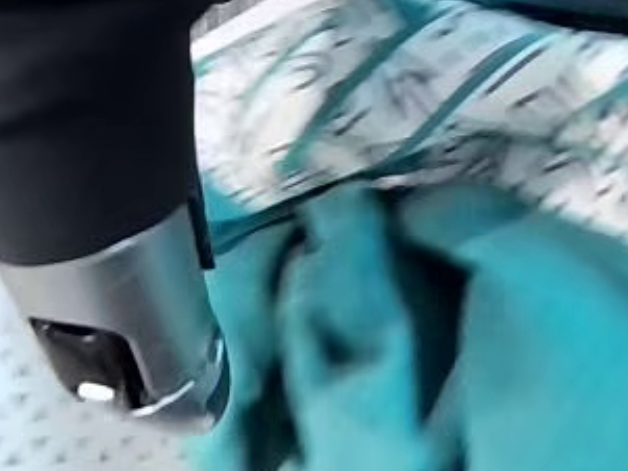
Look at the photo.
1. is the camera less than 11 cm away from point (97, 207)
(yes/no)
yes
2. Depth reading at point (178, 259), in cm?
approximately 7.6 cm
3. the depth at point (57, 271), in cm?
approximately 6.6 cm
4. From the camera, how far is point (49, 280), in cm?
approximately 6.8 cm
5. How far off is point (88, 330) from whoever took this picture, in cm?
approximately 7.7 cm
